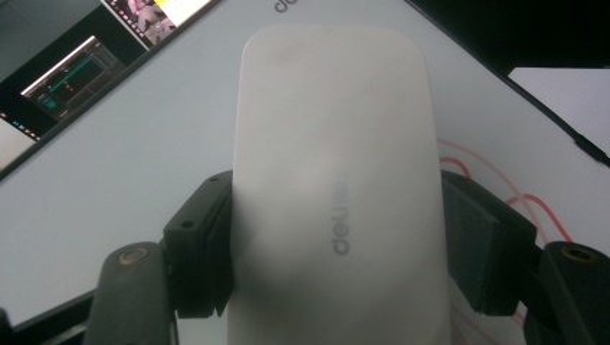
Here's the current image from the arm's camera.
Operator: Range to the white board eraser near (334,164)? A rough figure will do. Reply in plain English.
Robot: Close to 9 cm.
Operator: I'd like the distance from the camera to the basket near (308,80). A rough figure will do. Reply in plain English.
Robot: I don't see the basket anywhere in the frame.
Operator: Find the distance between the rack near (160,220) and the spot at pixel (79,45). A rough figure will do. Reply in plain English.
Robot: This image doesn't seem to have a rack in it.
